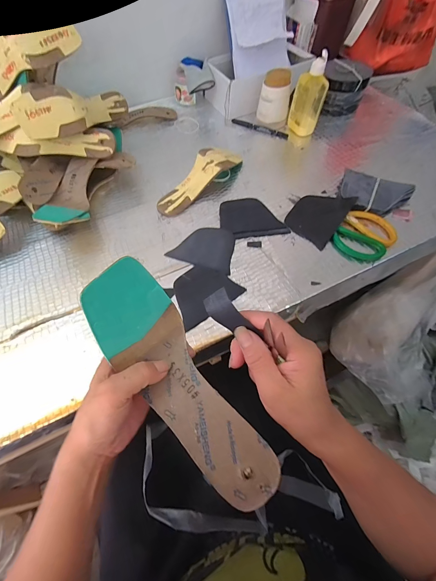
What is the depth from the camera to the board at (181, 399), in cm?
25.9
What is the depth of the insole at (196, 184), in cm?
57.4
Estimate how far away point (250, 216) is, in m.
0.522
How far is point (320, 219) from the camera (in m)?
0.506
